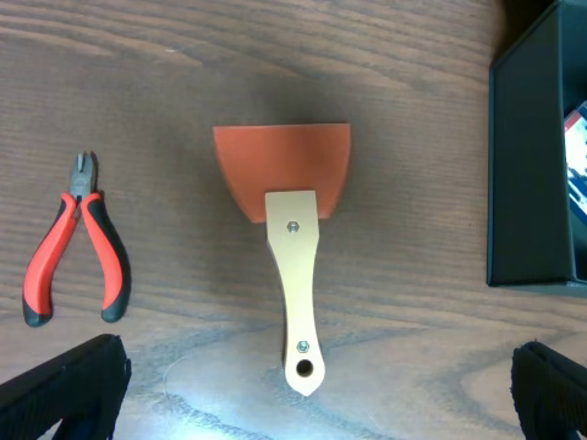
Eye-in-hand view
<question>Suppose wrapping paper unrolled sideways across the frame reached the pliers at pixel (81, 196) first and the orange-bladed scraper at pixel (283, 160) second. Which edge, right or left, did it start at?</question>
<answer>Left</answer>
<question>Would a gripper moving from the orange-bladed scraper at pixel (283, 160) to the pliers at pixel (81, 196) need to go rightward in the frame?</question>
<answer>No</answer>
